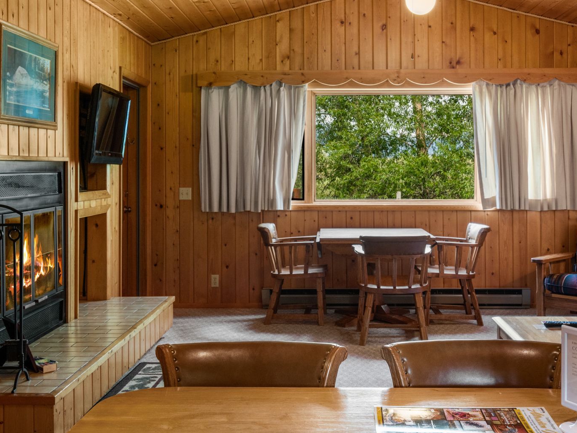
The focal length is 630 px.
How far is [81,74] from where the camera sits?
14.3ft

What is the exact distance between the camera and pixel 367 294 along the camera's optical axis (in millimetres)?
4462

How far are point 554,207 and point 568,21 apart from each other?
5.56 feet

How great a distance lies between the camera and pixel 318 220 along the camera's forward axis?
587cm

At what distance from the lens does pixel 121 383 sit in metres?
3.75

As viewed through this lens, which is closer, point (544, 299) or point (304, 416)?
point (304, 416)

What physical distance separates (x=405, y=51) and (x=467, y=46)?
567mm

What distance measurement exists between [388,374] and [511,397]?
2.39m

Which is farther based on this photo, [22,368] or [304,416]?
[22,368]

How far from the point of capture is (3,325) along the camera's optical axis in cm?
328

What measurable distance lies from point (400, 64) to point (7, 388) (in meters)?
4.25

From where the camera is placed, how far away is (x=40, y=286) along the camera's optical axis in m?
3.75

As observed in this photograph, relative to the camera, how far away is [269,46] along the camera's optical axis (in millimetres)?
5796

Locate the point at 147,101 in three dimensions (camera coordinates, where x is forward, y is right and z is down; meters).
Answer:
(5.84, -1.28, -1.05)

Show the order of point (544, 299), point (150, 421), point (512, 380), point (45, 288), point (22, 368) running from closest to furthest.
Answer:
point (150, 421)
point (512, 380)
point (22, 368)
point (45, 288)
point (544, 299)

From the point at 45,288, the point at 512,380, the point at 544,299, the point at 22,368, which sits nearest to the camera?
the point at 512,380

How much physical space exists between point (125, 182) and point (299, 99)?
1730 mm

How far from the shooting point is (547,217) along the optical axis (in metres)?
5.70

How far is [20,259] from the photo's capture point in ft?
9.54

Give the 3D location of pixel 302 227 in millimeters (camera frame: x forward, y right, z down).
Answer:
(5874, 136, 98)

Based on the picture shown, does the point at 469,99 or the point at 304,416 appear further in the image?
the point at 469,99

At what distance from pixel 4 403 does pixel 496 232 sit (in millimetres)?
4358

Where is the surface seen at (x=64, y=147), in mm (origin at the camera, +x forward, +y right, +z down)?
(4128, -1430, -443)
